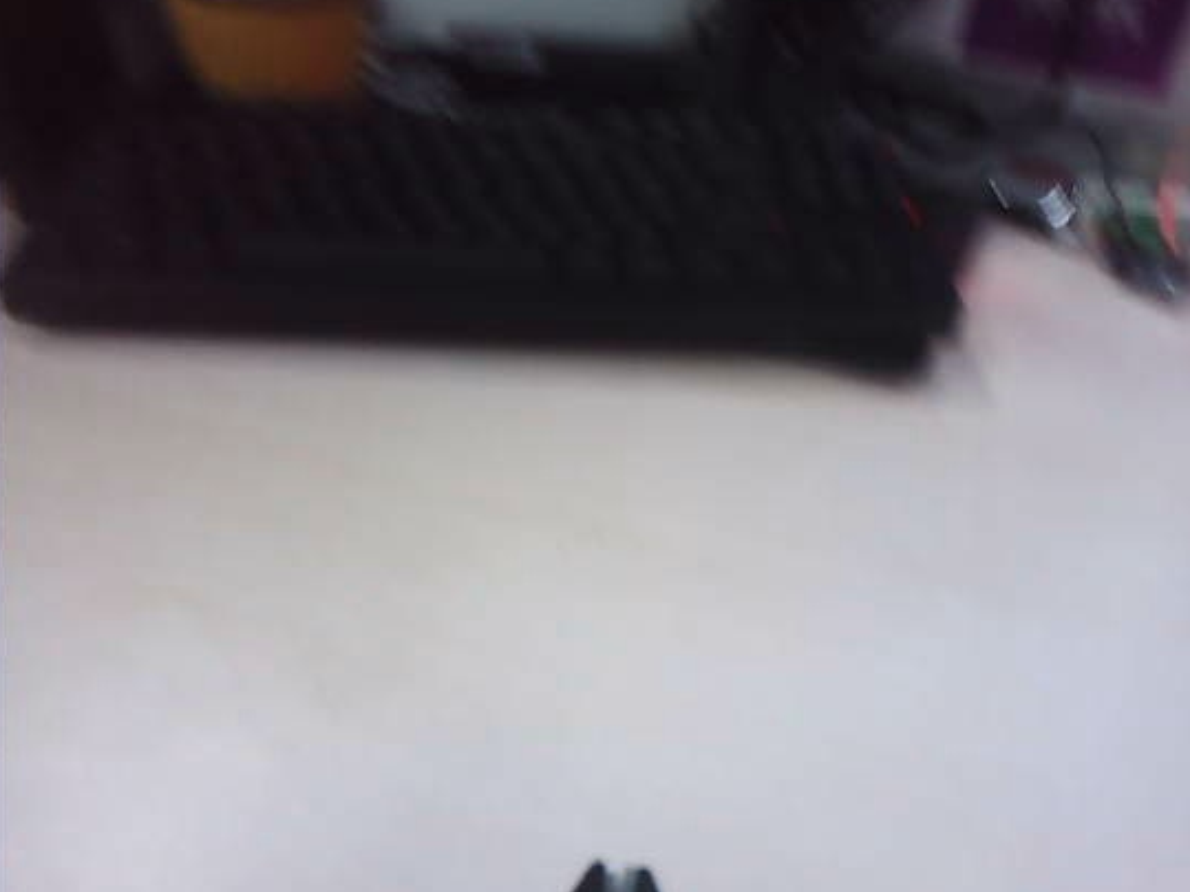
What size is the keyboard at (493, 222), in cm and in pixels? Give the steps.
Physical size ~ 33.9 cm
Edge pixels: (49, 201), (935, 244)
Size in pixels = sqrt((935 - 49)**2 + (244 - 201)**2) = 887 px
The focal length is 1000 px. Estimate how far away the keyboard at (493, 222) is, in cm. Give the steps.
Depth = focal length * physical size / size in pixels = 1000 * 33.9 / 887 = 38.2 cm
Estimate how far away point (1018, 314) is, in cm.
47.9
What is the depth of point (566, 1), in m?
0.574
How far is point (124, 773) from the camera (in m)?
0.235
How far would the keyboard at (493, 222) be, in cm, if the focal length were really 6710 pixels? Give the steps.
Depth = focal length * physical size / size in pixels = 6710 * 33.9 / 887 = 256.4 cm
